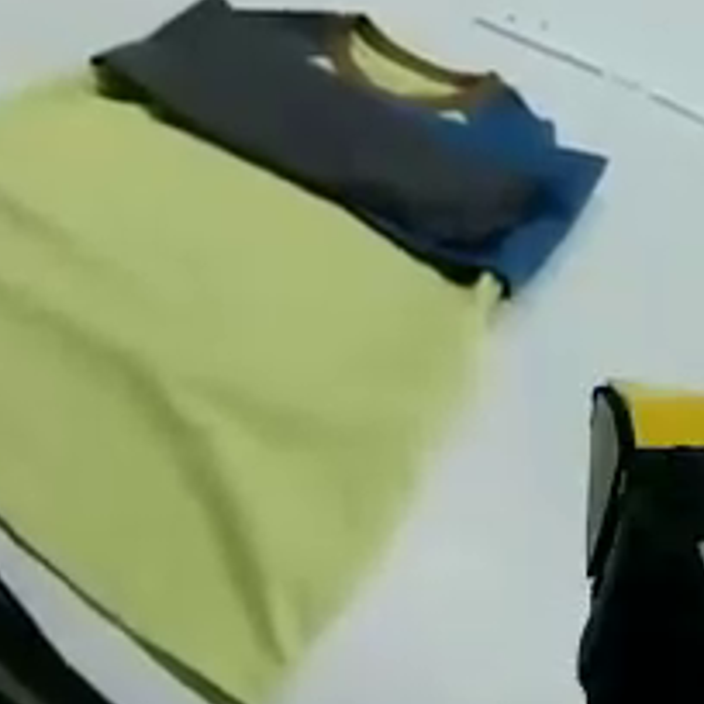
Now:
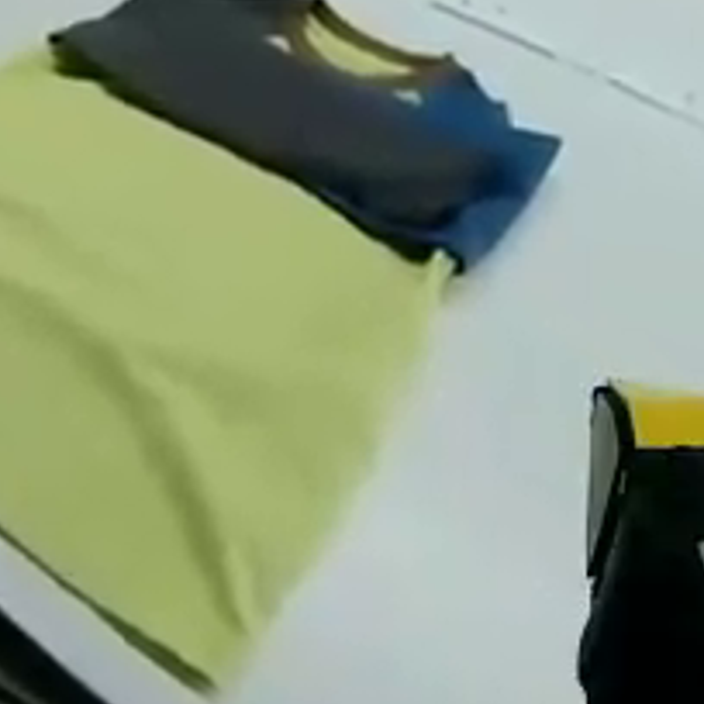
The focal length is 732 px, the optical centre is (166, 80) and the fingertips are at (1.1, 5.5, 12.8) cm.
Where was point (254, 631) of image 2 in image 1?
[294, 662]
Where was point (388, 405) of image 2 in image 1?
[433, 432]
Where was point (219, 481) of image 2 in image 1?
[260, 510]
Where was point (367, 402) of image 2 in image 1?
[412, 428]
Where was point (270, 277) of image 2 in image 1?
[315, 303]
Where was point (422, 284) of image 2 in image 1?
[469, 308]
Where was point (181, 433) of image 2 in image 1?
[222, 461]
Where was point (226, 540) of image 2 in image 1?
[267, 569]
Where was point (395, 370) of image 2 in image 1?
[441, 396]
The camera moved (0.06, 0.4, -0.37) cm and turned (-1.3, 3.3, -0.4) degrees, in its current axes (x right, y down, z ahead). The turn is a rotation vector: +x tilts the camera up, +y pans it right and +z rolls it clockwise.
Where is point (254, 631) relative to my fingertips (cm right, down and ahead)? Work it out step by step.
Same point in image 1: (294, 662)
Lens distortion: too large to triangulate
Estimated depth ≈ 20.7 cm
Right of the camera ≈ 3.2 cm
Down from the camera ≈ 19.9 cm
From the fingertips = (right, down, depth) − fingertips = (3.2, 19.9, 20.7) − (1.1, 5.5, 12.8) = (2.1, 14.4, 7.9) cm
Would the fingertips close on that exact spot? no
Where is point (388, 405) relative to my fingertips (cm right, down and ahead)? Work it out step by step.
Same point in image 1: (433, 432)
Lens distortion: too large to triangulate
Estimated depth ≈ 29.0 cm
Right of the camera ≈ 9.8 cm
Down from the camera ≈ 14.4 cm
From the fingertips = (right, down, depth) − fingertips = (9.8, 14.4, 29.0) − (1.1, 5.5, 12.8) = (8.7, 8.9, 16.2) cm
Would the fingertips close on that exact spot? no
